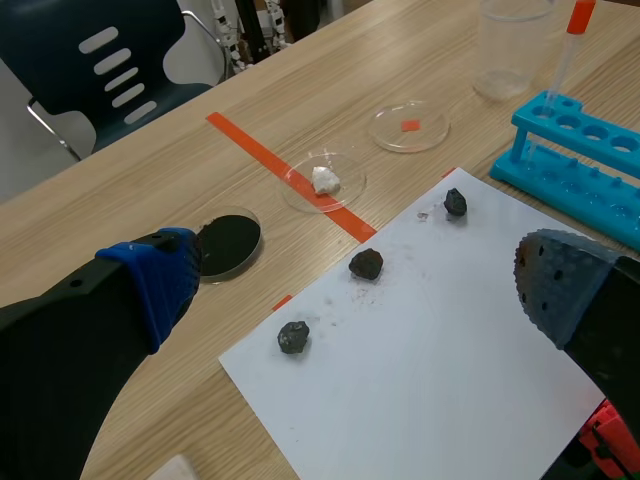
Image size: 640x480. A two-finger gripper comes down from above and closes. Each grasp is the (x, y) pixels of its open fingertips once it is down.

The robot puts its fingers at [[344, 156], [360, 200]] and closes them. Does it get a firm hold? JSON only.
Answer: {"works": false, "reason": "misses"}

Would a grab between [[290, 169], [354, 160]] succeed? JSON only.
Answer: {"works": false, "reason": "misses"}

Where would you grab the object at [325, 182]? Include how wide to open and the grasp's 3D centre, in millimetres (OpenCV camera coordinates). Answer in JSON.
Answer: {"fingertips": [[304, 187], [347, 177]], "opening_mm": 48, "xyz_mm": [2, -69, 420]}

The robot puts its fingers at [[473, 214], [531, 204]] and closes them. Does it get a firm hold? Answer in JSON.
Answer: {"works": false, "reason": "misses"}

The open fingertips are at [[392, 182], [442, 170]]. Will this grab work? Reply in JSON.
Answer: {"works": false, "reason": "misses"}

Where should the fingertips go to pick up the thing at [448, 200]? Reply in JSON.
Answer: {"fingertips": [[431, 212], [474, 205]]}

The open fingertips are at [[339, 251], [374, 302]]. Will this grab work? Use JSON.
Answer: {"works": false, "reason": "slips"}

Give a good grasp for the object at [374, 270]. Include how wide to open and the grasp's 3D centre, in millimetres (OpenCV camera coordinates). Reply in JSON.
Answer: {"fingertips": [[336, 281], [394, 250]], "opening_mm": 59, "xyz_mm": [37, 16, 346]}

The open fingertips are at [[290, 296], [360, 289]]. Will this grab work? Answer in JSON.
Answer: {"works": false, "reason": "misses"}

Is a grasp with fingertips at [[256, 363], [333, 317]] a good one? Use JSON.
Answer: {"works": true}

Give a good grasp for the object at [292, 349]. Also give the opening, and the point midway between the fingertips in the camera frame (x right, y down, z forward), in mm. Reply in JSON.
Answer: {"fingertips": [[269, 356], [322, 326]], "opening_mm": 48, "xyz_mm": [-22, 75, 312]}

